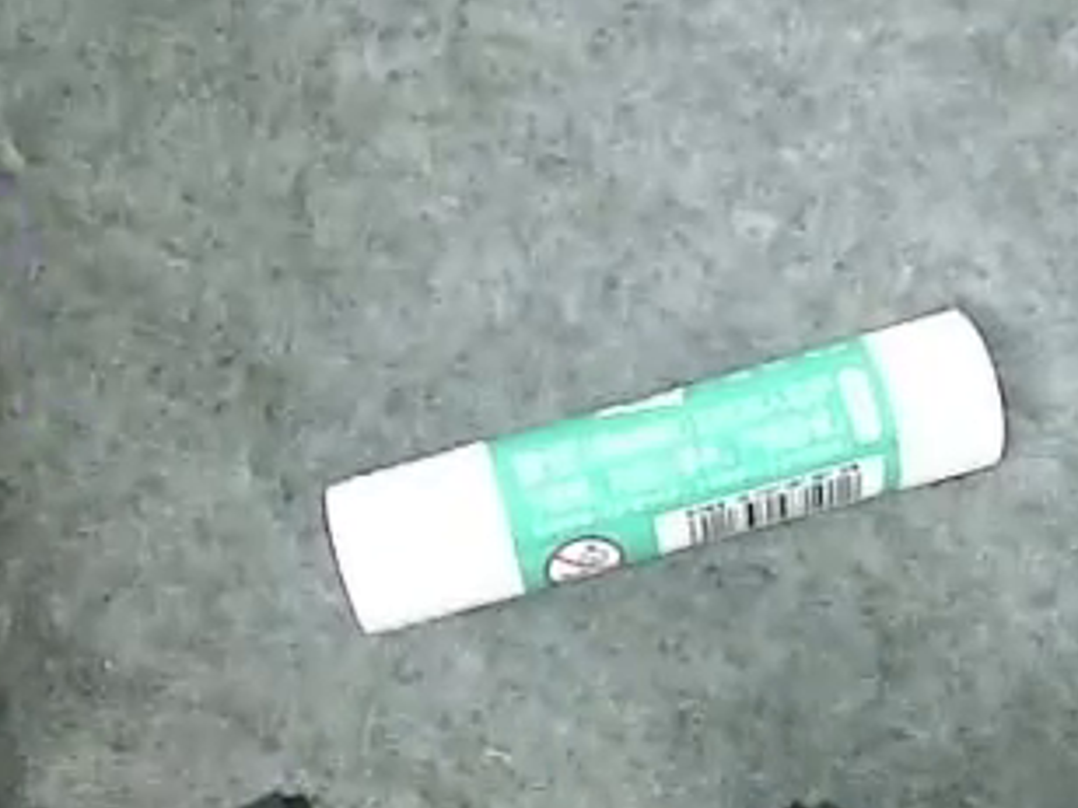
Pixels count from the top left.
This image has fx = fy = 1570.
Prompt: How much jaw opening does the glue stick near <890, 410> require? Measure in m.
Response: approx. 0.019 meters

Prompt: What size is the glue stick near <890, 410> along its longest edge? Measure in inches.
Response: approx. 3.3 inches

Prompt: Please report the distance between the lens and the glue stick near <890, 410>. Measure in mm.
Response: approx. 192 millimeters

